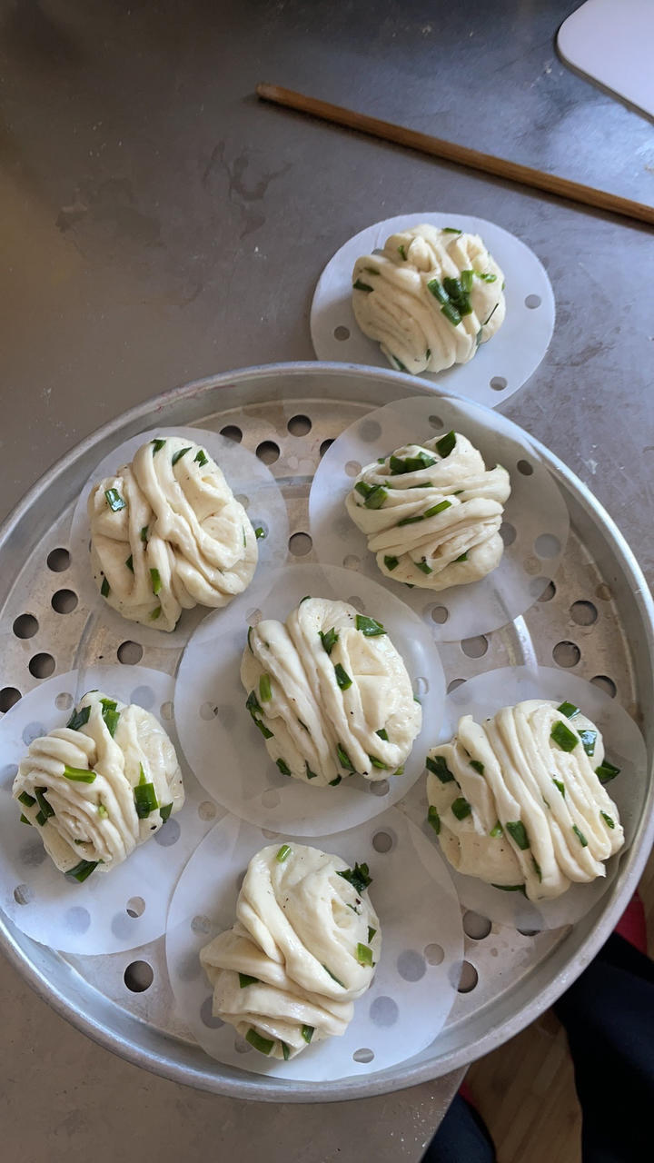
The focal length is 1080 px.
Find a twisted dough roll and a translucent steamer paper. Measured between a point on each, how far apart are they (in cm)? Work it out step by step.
Twisted dough roll: pixel (293, 949), depth: about 35.8 cm
Translucent steamer paper: pixel (397, 972), depth: about 37.4 cm
Gap across the image: about 3.8 cm
Depth gap = 37.4 - 35.8 = 1.6 cm
Total distance = sqrt(gap across the image^2 + depth gap^2) = sqrt(3.8^2 + 1.6^2) = 4.1 cm
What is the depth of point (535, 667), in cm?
39.8
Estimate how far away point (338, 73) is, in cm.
49.4
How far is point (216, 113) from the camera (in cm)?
49.4
